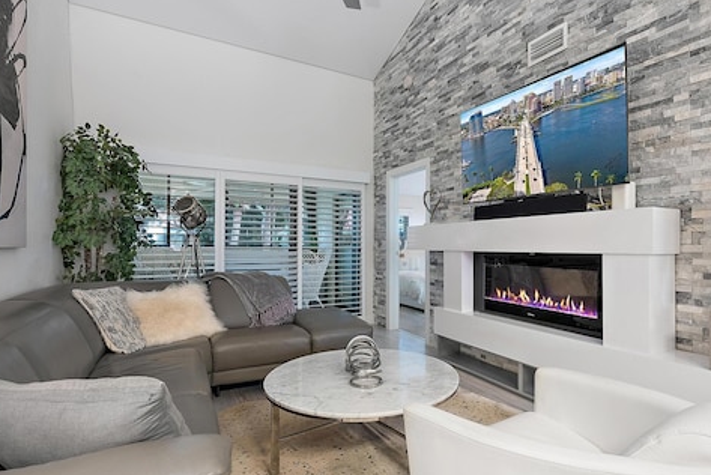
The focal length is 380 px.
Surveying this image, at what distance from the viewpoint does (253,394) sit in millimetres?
2803

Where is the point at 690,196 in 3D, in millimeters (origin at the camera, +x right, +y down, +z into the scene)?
(1856, -228, 1953)

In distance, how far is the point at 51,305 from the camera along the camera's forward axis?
2028 mm

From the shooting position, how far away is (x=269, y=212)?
4.70m

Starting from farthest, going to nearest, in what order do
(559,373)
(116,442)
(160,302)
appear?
(160,302), (559,373), (116,442)

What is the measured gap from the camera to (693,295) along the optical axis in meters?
1.93

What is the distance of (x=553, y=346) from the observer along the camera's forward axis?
2.34 metres

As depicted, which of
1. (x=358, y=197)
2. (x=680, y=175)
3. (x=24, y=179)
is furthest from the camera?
(x=358, y=197)

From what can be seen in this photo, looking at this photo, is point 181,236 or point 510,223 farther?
point 181,236

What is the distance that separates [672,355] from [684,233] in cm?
68

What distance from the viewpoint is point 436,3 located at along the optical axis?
163 inches

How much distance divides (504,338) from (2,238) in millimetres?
3000

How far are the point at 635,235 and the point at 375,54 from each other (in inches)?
154

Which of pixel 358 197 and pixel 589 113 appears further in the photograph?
pixel 358 197

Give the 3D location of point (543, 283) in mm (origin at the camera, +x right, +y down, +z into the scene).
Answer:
(1415, 345, 2713)

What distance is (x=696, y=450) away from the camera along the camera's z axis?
28.6 inches

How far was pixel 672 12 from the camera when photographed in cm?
206

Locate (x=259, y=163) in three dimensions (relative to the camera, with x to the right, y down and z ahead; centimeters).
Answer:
(-110, -86, 458)

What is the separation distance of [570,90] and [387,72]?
2982 millimetres

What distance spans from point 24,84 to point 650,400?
345 centimetres

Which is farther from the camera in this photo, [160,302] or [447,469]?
[160,302]

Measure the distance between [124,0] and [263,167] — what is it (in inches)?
77.2

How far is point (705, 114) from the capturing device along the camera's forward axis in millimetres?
1900
